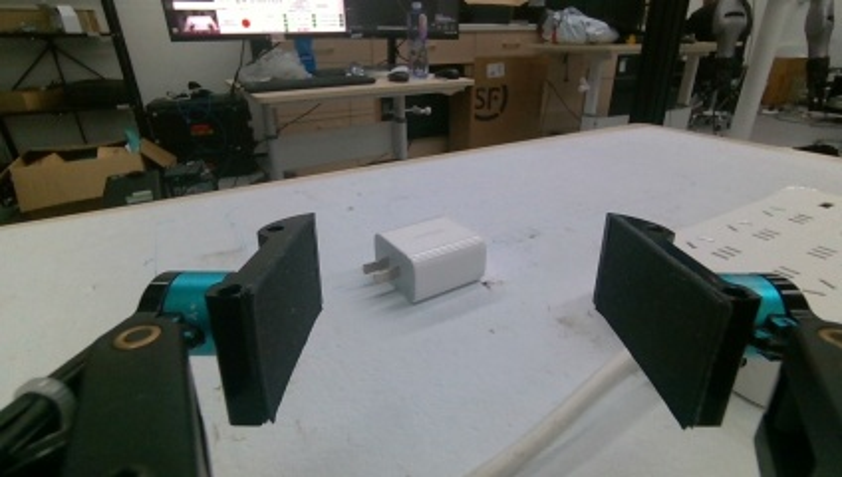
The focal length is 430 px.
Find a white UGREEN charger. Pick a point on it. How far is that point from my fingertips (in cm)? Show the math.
Where the fingertips would meet: pixel (457, 266), depth ≈ 11.4 cm
White UGREEN charger: pixel (427, 253), depth ≈ 23.0 cm
Forward = object depth - fingertip depth = 23.0 - 11.4 = 11.6 cm
Right of the fingertips ≈ -0.6 cm
Down from the fingertips ≈ 0.0 cm
Straight-line distance = sqrt(forward^2 + right^2 + down^2) = sqrt(11.6^2 + (-0.6)^2 + 0.0^2) = 11.6 cm
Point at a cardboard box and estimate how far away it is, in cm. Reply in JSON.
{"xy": [60, 175], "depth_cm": 186.5}
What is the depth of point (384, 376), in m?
0.186
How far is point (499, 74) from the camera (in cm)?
243.9
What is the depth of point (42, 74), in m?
2.276
